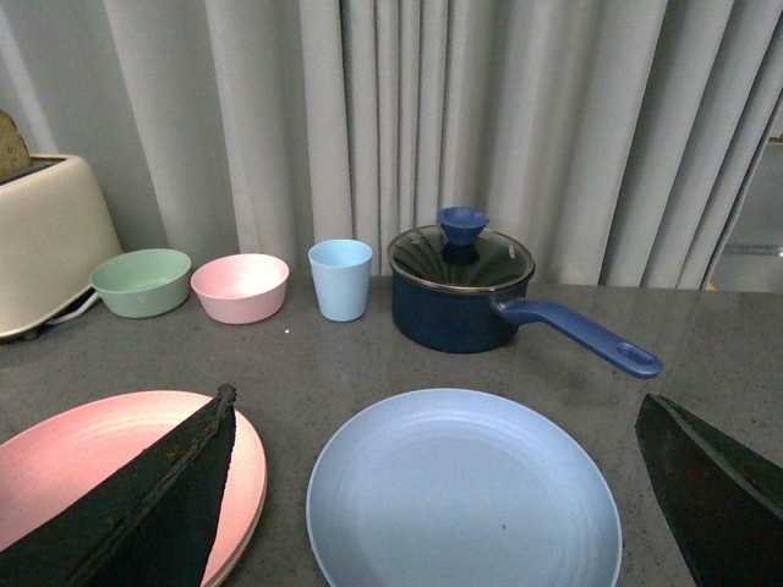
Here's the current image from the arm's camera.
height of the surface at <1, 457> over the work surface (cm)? 2.8 cm
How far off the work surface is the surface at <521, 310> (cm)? 8.5 cm
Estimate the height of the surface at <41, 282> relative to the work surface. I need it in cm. 5.9 cm
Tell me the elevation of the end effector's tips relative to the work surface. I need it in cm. 25.6 cm
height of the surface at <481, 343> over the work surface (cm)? 1.6 cm
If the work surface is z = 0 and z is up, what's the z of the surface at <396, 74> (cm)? 27.7 cm
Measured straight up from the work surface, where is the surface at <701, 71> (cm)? 28.9 cm
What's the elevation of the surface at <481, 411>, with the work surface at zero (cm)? 1.8 cm
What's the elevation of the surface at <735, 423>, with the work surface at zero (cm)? 0.0 cm
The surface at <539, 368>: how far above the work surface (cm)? 0.0 cm
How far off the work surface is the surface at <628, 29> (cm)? 32.9 cm
